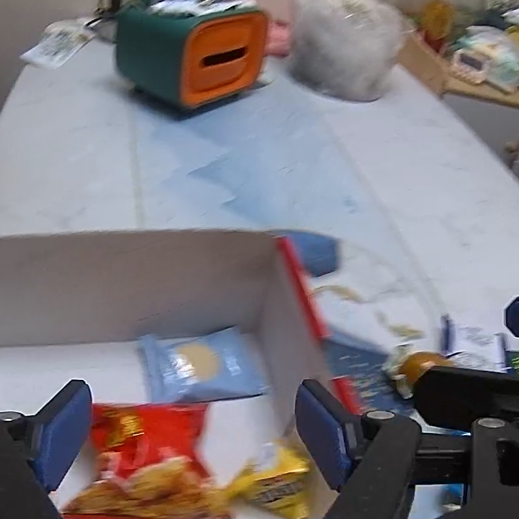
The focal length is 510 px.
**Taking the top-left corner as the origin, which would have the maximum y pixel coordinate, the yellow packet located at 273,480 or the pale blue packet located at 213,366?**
The yellow packet.

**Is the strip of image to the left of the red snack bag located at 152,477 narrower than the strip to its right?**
Yes.

